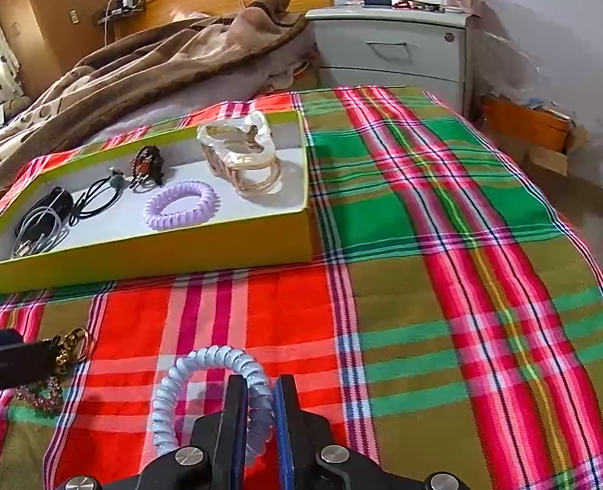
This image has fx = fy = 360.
Q1. Estimate the camera's range to the spot at pixel <329, 164>.
A1. Around 26.9 cm.

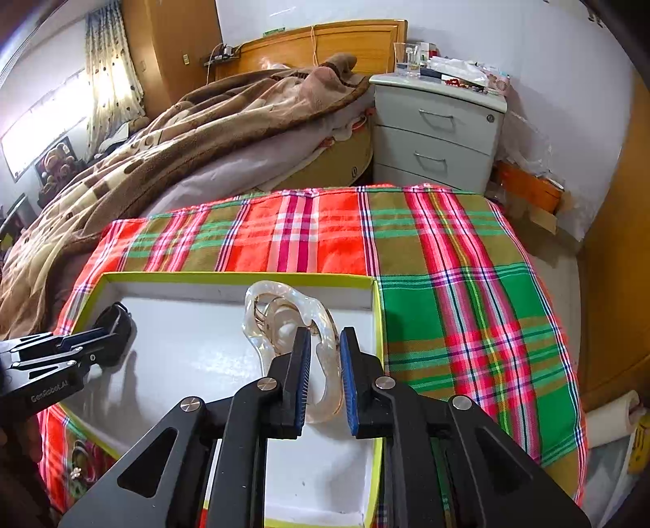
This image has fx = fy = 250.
Q2. Estimate the camera's range to the spot at pixel <301, 303>.
A2. Around 14.0 cm.

